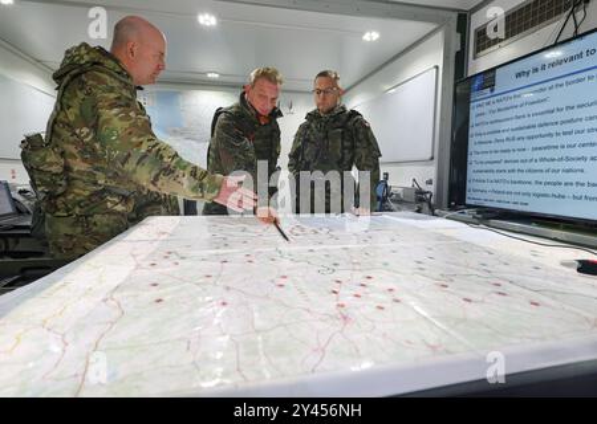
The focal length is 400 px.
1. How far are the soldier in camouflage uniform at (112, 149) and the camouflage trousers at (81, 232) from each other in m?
0.38 meters.
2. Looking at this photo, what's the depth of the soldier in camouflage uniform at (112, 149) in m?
1.33 meters.
